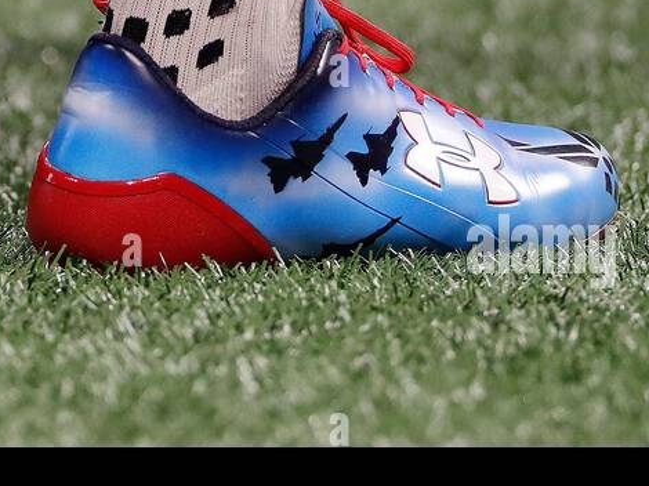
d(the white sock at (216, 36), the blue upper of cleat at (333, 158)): 0.09 m
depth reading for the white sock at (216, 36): 1.51 m
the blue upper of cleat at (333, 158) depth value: 1.52 m
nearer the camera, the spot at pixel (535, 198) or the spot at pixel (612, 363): The spot at pixel (612, 363)
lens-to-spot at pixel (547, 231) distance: 1.56 m
